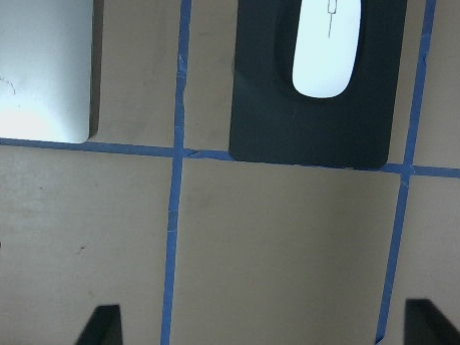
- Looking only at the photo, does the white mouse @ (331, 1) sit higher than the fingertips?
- Yes.
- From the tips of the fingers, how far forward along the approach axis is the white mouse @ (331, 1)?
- 28.9 centimetres.
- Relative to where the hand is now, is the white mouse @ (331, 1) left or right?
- Right.
